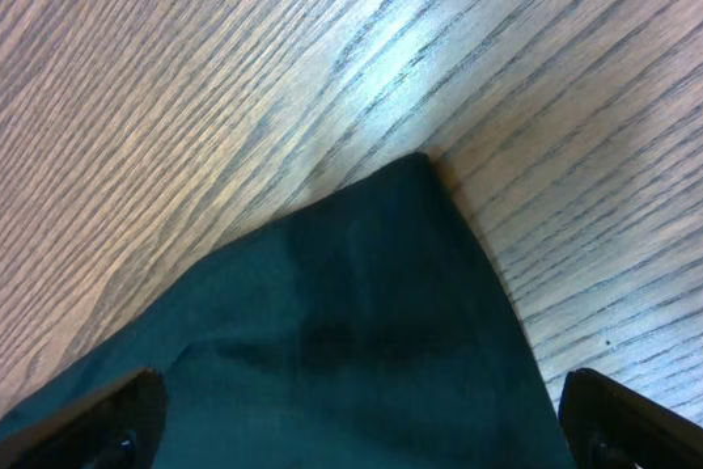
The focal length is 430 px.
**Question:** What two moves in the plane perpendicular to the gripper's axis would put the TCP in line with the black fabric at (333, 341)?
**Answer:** left 13 millimetres, down 47 millimetres

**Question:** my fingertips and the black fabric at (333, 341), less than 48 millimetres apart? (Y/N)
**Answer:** N

